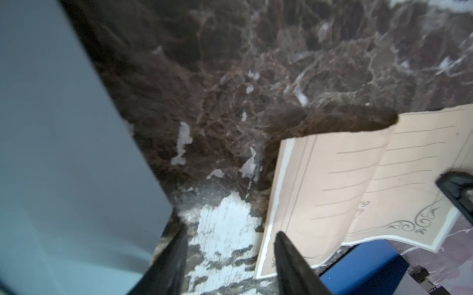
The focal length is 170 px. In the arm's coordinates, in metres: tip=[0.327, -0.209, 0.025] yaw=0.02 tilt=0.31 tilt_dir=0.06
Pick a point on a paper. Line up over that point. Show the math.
Paper: at (355, 191)
Going straight down, the gripper lands at: (226, 225)
Offset right in the picture: about 0.091 m
Offset up in the picture: about 0.010 m
Picture right, in the arm's axes = (cos(yaw), sin(yaw)) = (cos(0.02), sin(0.02)) = (1.000, 0.020)
Picture up, in the arm's axes = (-sin(yaw), cos(yaw)) = (-0.020, 1.000)
Move = offset right * picture right + offset up * picture up = 0.091 * (1.000, 0.020) + 0.010 * (-0.020, 1.000) = (0.091, 0.012) m
New position = tip + move = (0.327, -0.209) + (0.091, 0.012) = (0.418, -0.197) m
Length of the move = sqrt(0.091^2 + 0.012^2) = 0.092 m
Already lined up (within 0.02 m)? 0.092 >= 0.02, so no
